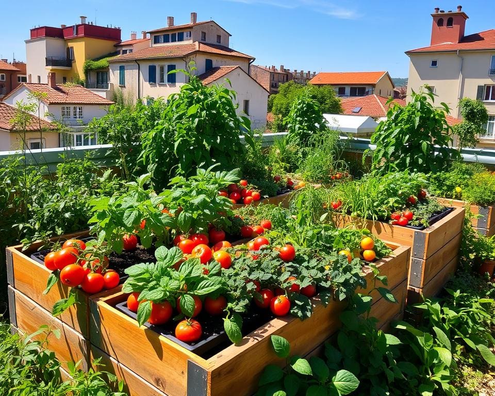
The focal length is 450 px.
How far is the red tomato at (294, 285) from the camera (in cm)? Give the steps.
Endpoints: (293, 276), (293, 292)
Physical size ~ 7.7 cm
Size in pixels = 292 - 276 = 16 px
Depth = focal length * physical size / size in pixels = 450 * 7.7 / 16 = 216.6 cm
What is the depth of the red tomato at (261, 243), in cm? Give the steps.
Endpoints: (253, 246), (268, 239)
Physical size ~ 9.2 cm
Size in pixels = sqrt((268 - 253)**2 + (246 - 239)**2) = 17 px
Depth = focal length * physical size / size in pixels = 450 * 9.2 / 17 = 243.5 cm
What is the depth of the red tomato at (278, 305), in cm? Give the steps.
Endpoints: (280, 295), (280, 316)
Physical size ~ 10.1 cm
Size in pixels = 316 - 295 = 21 px
Depth = focal length * physical size / size in pixels = 450 * 10.1 / 21 = 216.4 cm
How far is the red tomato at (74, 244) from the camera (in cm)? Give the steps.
Endpoints: (63, 243), (86, 245)
Physical size ~ 12.7 cm
Size in pixels = sqrt((86 - 63)**2 + (245 - 243)**2) = 23 px
Depth = focal length * physical size / size in pixels = 450 * 12.7 / 23 = 248.5 cm
